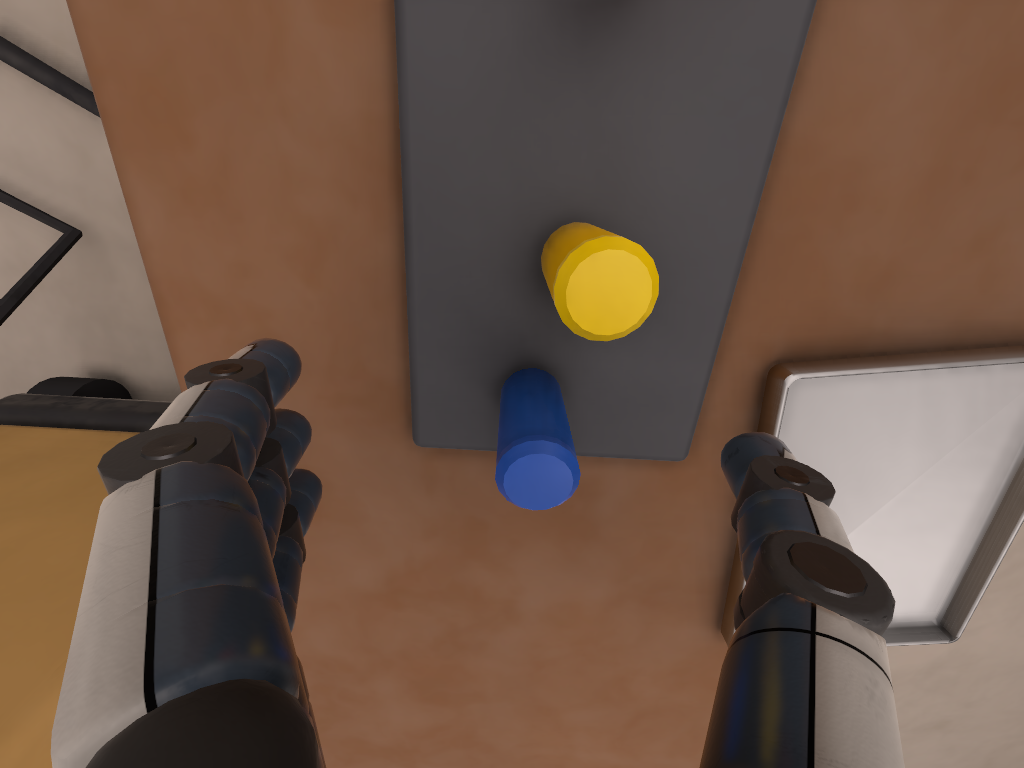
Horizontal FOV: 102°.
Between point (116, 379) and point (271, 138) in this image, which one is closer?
point (271, 138)

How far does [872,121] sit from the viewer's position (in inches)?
5.76

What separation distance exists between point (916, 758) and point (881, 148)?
2847 millimetres

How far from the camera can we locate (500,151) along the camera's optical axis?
0.14m

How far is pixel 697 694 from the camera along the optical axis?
285 millimetres

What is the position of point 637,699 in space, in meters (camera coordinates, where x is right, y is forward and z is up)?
(0.086, 0.287, -0.217)

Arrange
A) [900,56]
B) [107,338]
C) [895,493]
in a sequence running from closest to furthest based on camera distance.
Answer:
[900,56], [895,493], [107,338]

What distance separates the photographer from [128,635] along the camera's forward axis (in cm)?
4.0

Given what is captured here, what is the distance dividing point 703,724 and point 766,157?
1.186 feet

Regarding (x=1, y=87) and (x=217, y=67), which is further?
(x=1, y=87)

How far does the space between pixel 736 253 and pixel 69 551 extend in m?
0.87

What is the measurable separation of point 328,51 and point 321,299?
85mm

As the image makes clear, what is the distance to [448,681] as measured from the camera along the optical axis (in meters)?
0.28

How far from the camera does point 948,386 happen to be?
185 mm

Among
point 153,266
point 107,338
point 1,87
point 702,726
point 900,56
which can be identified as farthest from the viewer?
point 107,338

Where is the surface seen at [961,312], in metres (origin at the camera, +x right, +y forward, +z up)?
(0.188, 0.174, 0.030)

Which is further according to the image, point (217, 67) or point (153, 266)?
point (153, 266)

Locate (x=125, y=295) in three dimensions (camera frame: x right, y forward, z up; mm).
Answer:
(-907, 979, 208)

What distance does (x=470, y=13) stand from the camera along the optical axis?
0.13 metres

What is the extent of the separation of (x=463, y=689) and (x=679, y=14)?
14.42 inches

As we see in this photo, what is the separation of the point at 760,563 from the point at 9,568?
0.88m

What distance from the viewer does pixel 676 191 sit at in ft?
0.48

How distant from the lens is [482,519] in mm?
222
